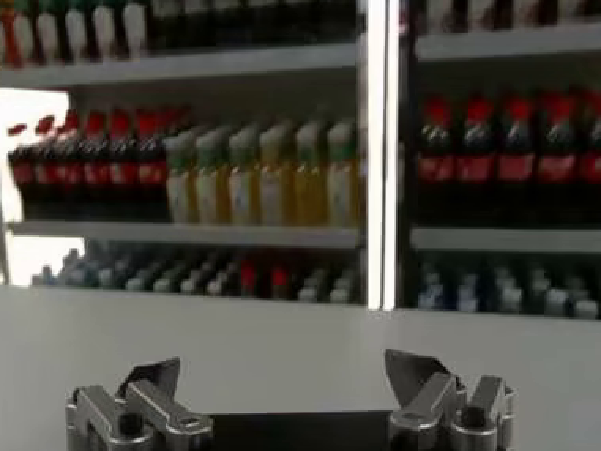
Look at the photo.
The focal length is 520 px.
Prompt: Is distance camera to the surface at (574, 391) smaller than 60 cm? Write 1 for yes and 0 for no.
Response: 1

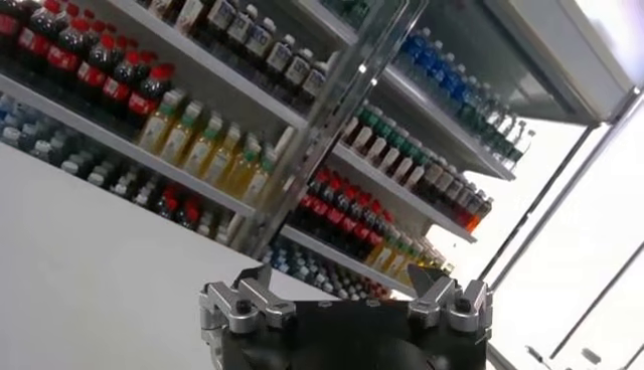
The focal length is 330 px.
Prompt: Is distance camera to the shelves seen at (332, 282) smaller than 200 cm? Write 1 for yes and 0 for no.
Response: 1

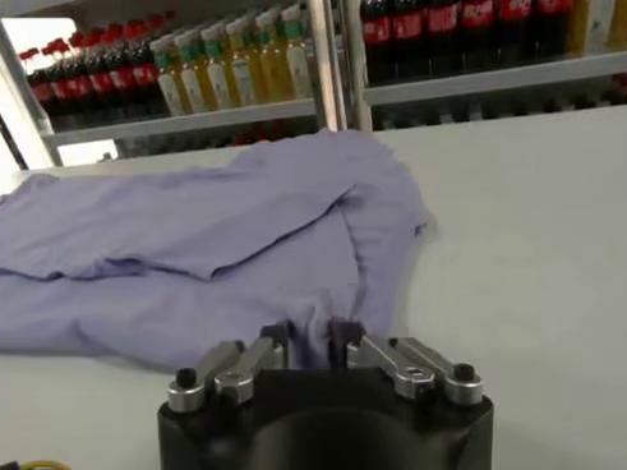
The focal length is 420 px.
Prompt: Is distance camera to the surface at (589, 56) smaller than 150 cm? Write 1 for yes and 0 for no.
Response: 1

